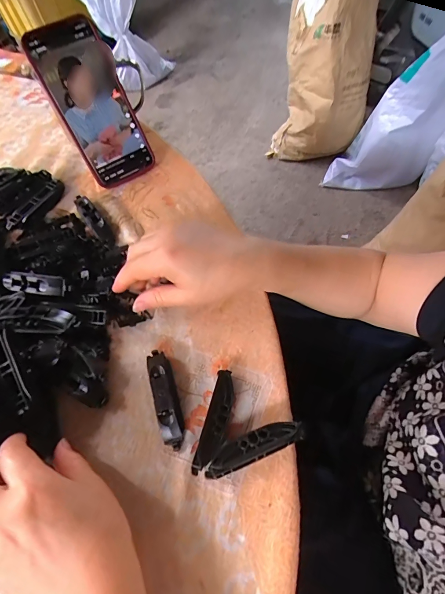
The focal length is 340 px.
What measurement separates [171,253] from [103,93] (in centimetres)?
21.4

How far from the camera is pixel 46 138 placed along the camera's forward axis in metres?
0.443

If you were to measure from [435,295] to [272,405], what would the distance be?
0.190 m

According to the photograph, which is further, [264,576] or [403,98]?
[403,98]

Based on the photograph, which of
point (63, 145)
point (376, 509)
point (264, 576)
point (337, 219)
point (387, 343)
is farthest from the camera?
point (337, 219)

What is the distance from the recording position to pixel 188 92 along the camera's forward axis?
122.9cm

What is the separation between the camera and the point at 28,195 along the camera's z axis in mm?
386

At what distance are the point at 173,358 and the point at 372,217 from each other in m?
1.174

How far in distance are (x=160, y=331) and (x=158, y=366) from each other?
1.65 inches

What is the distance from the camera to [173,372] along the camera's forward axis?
30.4cm

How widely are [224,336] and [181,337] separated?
0.132ft

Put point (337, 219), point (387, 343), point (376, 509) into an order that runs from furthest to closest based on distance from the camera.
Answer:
point (337, 219) → point (387, 343) → point (376, 509)

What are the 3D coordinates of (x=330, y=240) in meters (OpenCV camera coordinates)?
(0.401, -0.208, 1.261)

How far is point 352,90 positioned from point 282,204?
15.98 inches

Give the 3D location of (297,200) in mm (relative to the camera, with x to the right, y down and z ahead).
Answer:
(276, -357, 1257)

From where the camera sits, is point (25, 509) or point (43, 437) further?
point (43, 437)

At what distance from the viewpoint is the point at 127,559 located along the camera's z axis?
206 millimetres

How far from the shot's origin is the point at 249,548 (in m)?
0.240

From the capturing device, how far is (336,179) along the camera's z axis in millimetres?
1231

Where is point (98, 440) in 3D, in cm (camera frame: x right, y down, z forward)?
(-10.2, 11.8, 27.9)

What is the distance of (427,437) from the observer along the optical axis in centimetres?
27.1

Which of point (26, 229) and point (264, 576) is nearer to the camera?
point (264, 576)

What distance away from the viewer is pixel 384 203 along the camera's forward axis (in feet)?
4.128
